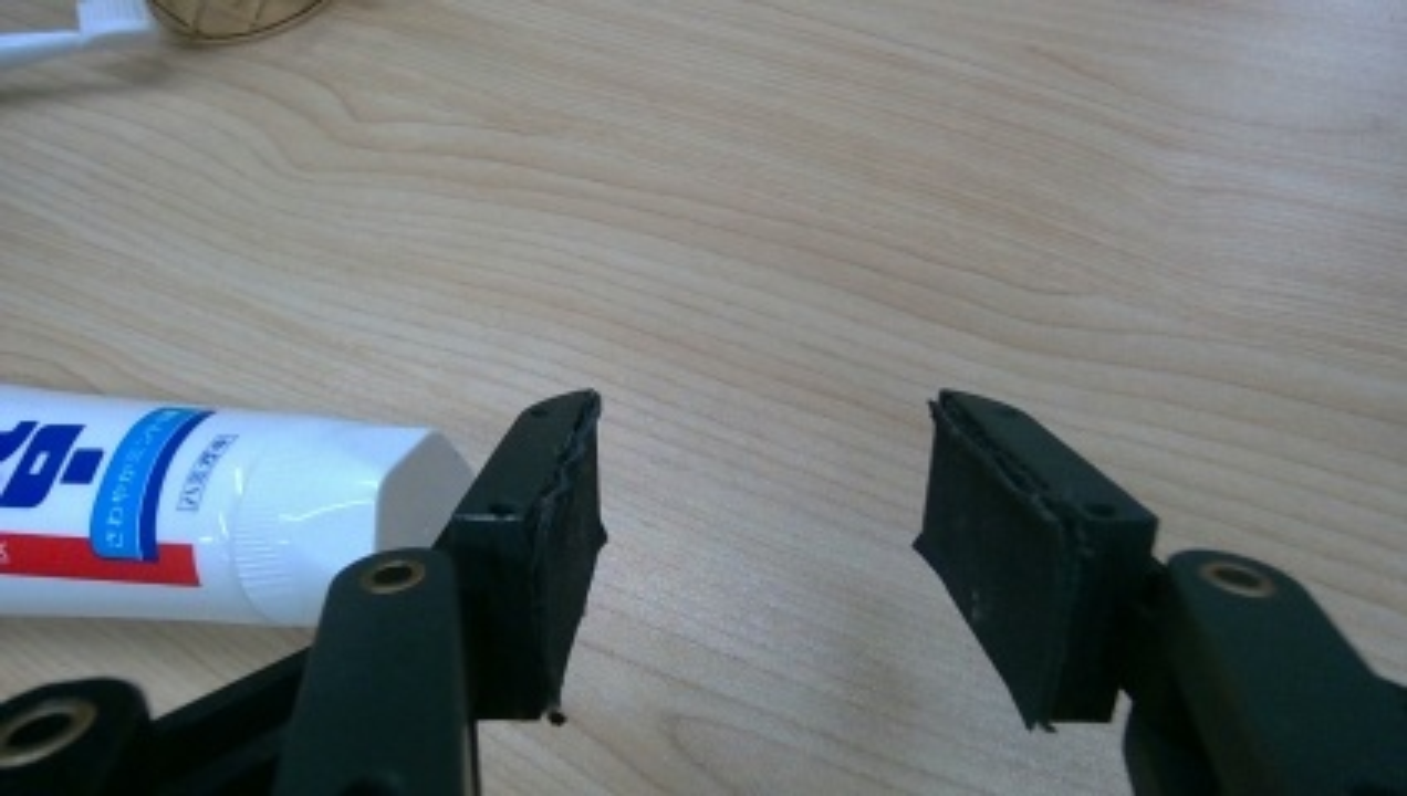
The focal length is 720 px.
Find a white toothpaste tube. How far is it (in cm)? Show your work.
Location: (187, 512)
Edges: (217, 620), (237, 412)
Size in pixels = √((237 − 217)² + (620 − 412)²) = 209 px
Actual size ≈ 3.7 cm
Distance = focal length × actual size ÷ size in pixels = 720 × 3.7 ÷ 209 = 12.7 cm
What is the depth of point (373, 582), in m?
0.068
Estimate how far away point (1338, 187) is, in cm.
19.1
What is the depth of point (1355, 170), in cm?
19.4
